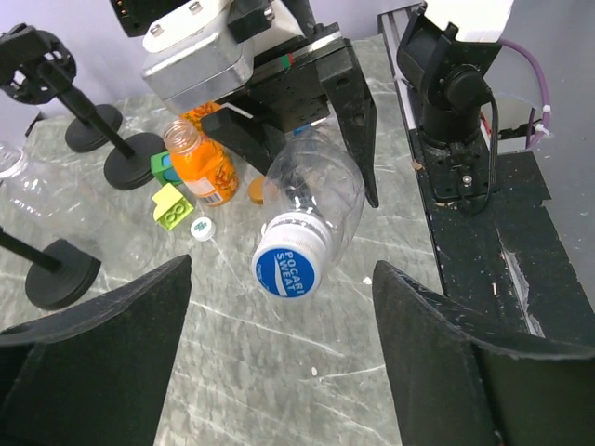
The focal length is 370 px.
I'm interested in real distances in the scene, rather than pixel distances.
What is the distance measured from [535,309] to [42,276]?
586mm

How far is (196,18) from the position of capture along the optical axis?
144 mm

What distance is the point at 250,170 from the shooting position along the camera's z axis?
51.0 centimetres

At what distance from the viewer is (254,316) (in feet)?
1.308

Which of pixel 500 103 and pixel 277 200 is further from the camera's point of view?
pixel 500 103

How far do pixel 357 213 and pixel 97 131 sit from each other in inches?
24.04

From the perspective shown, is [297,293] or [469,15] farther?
[469,15]

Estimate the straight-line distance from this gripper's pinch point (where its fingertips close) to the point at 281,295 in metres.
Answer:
0.012

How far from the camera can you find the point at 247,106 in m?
0.232

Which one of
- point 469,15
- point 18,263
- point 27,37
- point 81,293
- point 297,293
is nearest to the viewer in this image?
point 297,293

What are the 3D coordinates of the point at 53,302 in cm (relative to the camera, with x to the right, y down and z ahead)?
(-31.4, 10.0, 46.6)

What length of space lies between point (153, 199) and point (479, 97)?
0.405 meters

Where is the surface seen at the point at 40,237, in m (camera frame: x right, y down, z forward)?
(-0.396, 0.019, 0.557)

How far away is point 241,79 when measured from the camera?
0.498 ft

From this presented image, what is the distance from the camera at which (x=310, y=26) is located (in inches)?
8.09

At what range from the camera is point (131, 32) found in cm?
23.2

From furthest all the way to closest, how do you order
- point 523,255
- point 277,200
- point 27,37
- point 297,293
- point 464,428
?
point 27,37 → point 523,255 → point 277,200 → point 297,293 → point 464,428

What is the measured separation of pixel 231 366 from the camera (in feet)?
1.236

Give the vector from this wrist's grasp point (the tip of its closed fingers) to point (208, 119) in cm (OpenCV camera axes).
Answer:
(-4.4, -7.8, 5.7)

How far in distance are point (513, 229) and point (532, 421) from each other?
36.5 centimetres

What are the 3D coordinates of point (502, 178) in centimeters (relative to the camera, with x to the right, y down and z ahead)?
(22.8, -5.1, 40.0)

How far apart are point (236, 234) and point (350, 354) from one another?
0.203m

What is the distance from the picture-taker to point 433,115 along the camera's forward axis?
402 mm

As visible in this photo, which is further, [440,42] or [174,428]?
[174,428]

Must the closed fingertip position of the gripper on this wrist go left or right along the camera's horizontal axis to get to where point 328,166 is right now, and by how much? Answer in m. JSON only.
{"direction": "right", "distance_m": 0.022}

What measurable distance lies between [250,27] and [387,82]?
439 mm

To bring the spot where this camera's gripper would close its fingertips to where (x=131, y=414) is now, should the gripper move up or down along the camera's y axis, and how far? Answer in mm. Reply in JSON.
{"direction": "down", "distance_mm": 33}
